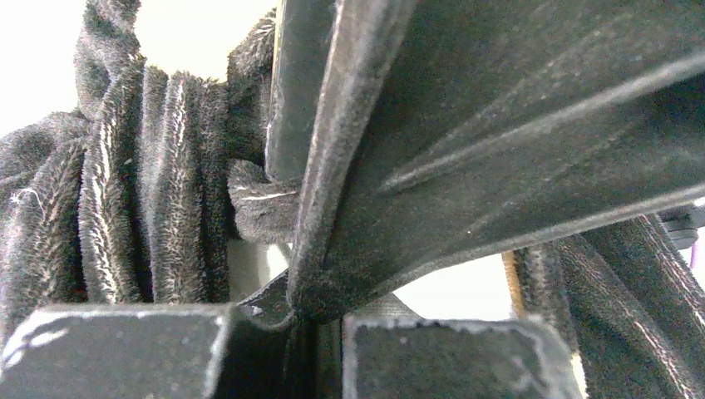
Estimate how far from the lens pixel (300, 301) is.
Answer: In this image, the depth of pixel (300, 301) is roughly 0.072 metres.
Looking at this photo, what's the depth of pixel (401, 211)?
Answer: The range from the camera to pixel (401, 211) is 0.060 metres.
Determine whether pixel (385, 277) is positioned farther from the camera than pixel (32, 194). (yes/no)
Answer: no
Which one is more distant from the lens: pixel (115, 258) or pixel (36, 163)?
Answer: Between pixel (115, 258) and pixel (36, 163), the one lying at greater depth is pixel (36, 163).
